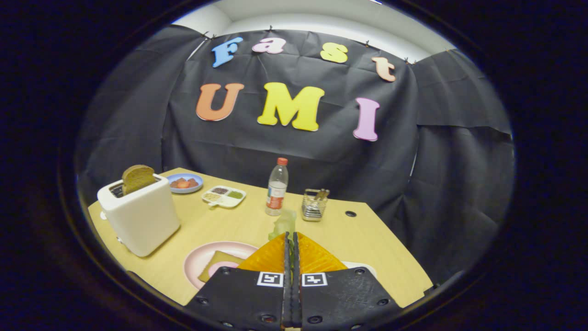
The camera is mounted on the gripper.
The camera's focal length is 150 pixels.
Q: How far back from the wooden table at <367, 234> is the surface at <395, 117> along the optical axis?
A: 343mm.
Q: At which pixel can you see the plastic bottle, and how far away, in mm?
A: <276, 187>, 488mm
Q: What's farther from the viewpoint: the surface at <258, 208> or the pink plate?
A: The surface at <258, 208>.
Q: i need the depth for the white divided dish
A: 541mm.
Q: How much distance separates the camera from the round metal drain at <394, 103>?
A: No round metal drain in this image.
